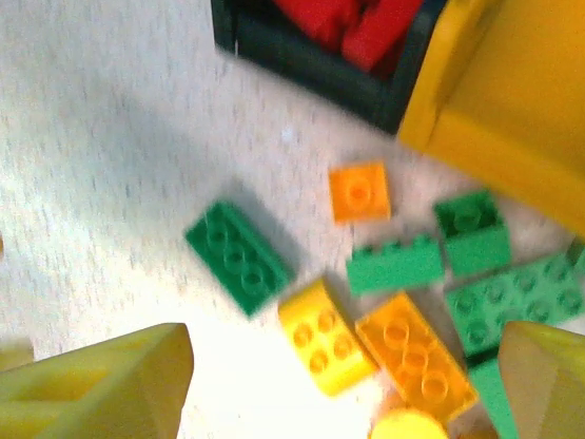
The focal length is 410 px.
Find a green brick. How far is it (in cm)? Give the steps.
Location: (239, 256)
Opposite edges: (203, 214), (274, 297)
Span in the image = sqrt((274 - 203)^2 + (297 - 214)^2) = 109 px
True span: about 6.4 cm
Depth = focal length * true span / span in the image = 410 * 6.4 / 109 = 24.1 cm
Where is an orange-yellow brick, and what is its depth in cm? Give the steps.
Location: (411, 349)
Opposite edges: (378, 309), (455, 416)
Span in the image = sqrt((455 - 378)^2 + (416 - 309)^2) = 132 px
True span: about 6.3 cm
Depth = focal length * true span / span in the image = 410 * 6.3 / 132 = 19.6 cm
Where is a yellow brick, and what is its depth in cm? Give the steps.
Location: (327, 339)
Opposite edges: (297, 291), (353, 386)
Span in the image = sqrt((353 - 297)^2 + (386 - 291)^2) = 110 px
True span: about 5.9 cm
Depth = focal length * true span / span in the image = 410 * 5.9 / 110 = 22.0 cm
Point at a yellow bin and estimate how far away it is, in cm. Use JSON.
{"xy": [548, 70], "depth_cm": 22.9}
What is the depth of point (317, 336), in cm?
22.4
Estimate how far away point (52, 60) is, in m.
0.301
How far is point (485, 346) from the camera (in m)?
0.206
